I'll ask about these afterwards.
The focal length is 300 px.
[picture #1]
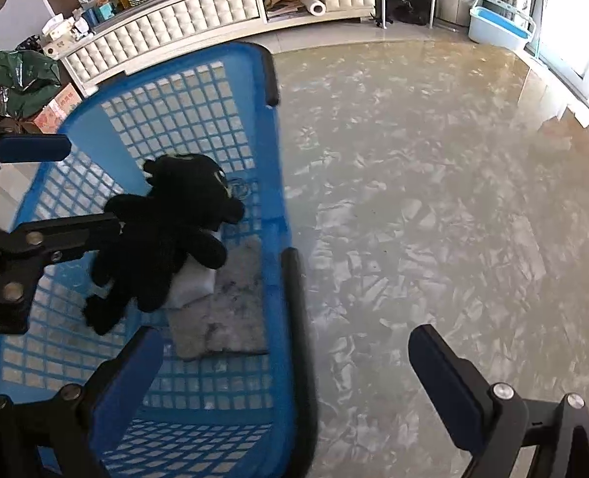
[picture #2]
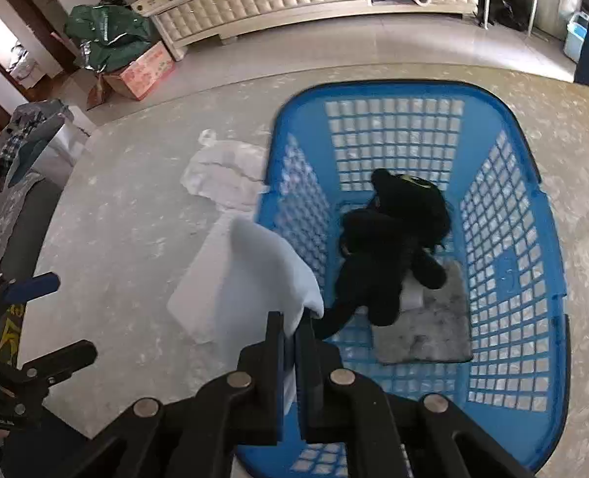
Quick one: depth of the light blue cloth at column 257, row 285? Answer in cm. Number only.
13.9
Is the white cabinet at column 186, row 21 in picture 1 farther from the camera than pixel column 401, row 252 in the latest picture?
Yes.
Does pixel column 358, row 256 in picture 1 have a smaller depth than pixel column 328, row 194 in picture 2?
Yes.
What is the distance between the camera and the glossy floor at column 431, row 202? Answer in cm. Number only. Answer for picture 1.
25.5
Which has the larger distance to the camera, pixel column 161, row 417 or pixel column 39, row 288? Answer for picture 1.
pixel column 161, row 417
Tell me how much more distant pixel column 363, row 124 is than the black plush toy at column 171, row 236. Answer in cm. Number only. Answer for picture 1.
11.4
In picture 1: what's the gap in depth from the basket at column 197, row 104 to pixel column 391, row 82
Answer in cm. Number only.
12.8
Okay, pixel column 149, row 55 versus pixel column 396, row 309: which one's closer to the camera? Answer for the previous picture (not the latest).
pixel column 396, row 309
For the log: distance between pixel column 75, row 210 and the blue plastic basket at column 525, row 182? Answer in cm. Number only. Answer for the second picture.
63.5
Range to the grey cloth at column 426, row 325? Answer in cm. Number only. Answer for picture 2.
22.7
